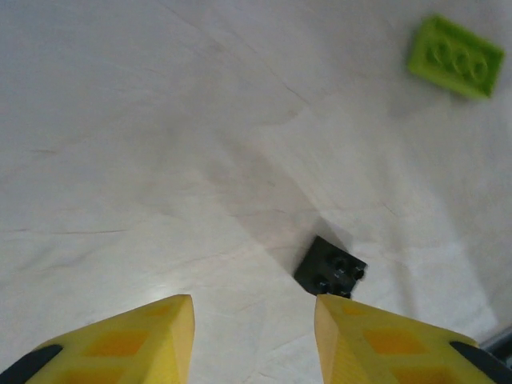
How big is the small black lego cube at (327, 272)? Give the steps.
Actual size ≈ 3.5 cm
Edges: (303, 258), (353, 287)
Size in the image = √((353 - 303)² + (287 - 258)²) = 58 px
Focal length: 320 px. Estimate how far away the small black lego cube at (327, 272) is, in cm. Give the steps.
Depth = focal length × actual size / size in the image = 320 × 3.5 / 58 = 19.3 cm
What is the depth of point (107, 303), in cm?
16.9
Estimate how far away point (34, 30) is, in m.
0.137
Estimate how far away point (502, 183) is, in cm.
24.1
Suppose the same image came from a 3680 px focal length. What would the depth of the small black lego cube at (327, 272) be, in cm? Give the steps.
Depth = focal length × actual size / size in the image = 3680 × 3.5 / 58 = 222.1 cm
